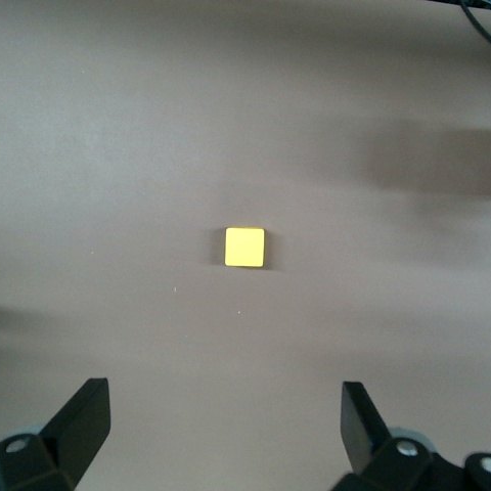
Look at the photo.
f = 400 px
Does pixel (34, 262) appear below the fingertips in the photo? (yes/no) No.
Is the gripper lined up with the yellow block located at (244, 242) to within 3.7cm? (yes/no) Yes.
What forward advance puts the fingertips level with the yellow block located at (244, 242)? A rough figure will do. Estimated 36cm.
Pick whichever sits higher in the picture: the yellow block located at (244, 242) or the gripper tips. The yellow block located at (244, 242) is higher in the picture.
